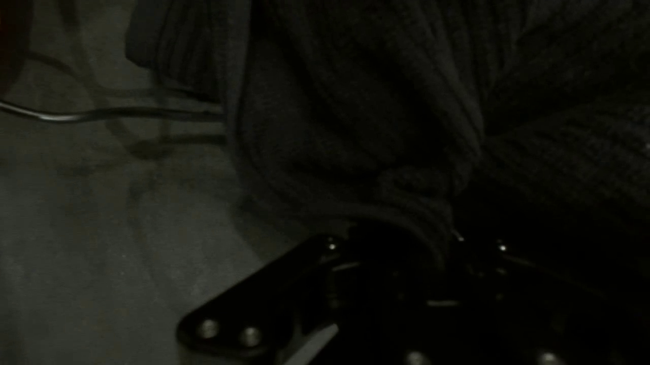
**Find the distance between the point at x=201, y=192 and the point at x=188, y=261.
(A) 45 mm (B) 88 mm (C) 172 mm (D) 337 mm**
(A)

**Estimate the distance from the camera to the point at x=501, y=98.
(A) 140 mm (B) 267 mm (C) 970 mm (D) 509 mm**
(A)

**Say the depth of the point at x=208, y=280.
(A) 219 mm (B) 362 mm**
(A)

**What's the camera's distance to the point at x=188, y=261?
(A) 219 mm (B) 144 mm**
(A)

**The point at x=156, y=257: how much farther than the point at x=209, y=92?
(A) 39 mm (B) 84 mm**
(A)

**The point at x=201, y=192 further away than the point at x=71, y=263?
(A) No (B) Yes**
(A)

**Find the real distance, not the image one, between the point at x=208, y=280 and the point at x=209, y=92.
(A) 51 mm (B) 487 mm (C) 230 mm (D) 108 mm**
(D)

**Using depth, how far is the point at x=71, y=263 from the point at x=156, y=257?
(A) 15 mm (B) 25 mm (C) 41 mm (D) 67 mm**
(D)

